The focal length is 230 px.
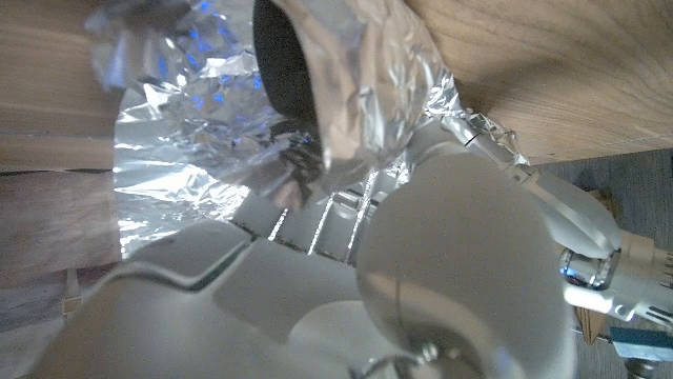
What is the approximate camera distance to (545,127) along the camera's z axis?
252 mm

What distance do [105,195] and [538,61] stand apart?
2.152 feet

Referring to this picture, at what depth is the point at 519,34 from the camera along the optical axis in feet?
0.355

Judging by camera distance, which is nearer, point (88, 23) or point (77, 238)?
point (88, 23)

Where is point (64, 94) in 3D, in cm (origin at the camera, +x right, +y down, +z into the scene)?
(-18.2, -6.3, 15.5)

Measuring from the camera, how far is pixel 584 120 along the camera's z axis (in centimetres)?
23.0

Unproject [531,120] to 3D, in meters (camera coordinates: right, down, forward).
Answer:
(0.185, -0.069, 0.227)

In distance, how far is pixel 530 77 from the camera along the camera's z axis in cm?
14.7

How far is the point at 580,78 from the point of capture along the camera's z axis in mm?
150

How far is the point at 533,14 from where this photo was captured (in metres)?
0.096

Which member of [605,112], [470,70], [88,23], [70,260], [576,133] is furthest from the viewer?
[70,260]

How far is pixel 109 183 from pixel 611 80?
700 millimetres

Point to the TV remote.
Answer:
(281, 63)

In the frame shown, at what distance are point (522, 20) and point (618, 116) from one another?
222 millimetres

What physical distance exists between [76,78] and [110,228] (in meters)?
0.447

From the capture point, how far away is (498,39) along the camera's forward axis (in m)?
0.112

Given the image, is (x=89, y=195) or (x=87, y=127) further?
(x=89, y=195)

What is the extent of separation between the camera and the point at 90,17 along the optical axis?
9.5 centimetres
